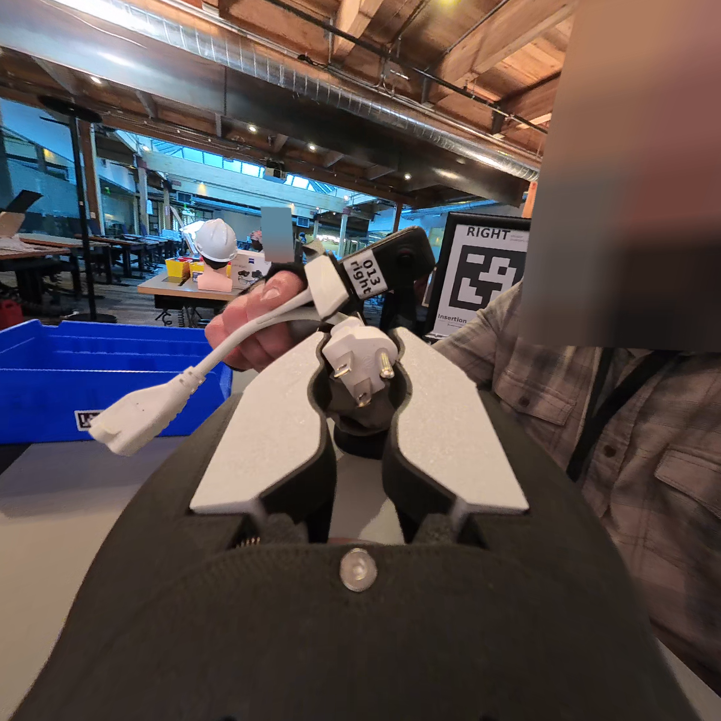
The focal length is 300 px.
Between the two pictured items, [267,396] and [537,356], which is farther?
[537,356]

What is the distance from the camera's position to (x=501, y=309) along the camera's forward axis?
0.48 metres

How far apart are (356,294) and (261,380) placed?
0.21 meters

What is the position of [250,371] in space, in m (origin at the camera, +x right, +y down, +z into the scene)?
(-0.244, 0.025, 0.670)

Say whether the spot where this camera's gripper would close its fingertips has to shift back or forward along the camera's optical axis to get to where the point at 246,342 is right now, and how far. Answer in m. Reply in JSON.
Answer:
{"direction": "forward", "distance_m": 0.078}

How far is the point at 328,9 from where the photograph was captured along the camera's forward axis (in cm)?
306.7

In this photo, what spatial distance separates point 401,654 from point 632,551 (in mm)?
393

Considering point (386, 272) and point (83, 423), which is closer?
point (386, 272)

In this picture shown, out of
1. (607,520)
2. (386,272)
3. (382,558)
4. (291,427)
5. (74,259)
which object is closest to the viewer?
(382,558)

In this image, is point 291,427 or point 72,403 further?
point 72,403

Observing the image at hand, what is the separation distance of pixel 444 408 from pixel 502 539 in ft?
0.12

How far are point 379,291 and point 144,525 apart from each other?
255 millimetres

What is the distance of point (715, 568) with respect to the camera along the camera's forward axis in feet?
0.82

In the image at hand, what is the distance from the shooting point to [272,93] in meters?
3.48

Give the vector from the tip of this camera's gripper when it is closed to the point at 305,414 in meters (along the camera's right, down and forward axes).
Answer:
(-0.016, 0.026, -0.059)

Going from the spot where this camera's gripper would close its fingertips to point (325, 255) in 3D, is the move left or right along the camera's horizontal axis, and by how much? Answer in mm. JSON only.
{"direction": "left", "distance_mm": 22}

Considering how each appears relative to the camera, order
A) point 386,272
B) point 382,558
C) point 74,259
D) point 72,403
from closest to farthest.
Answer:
1. point 382,558
2. point 386,272
3. point 72,403
4. point 74,259

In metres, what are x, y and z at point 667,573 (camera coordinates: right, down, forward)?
(0.282, 0.195, 0.277)

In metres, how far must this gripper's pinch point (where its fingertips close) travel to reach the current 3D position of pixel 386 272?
0.15

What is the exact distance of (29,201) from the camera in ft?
8.20

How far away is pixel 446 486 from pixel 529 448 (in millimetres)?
25

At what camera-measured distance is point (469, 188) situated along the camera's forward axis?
4844mm

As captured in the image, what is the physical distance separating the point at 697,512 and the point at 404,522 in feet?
0.84

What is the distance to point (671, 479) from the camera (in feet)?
0.90

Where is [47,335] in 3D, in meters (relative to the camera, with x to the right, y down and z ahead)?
(-0.506, -0.041, 0.488)

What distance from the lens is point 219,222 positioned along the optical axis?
158.9cm

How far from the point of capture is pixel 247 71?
2.97 m
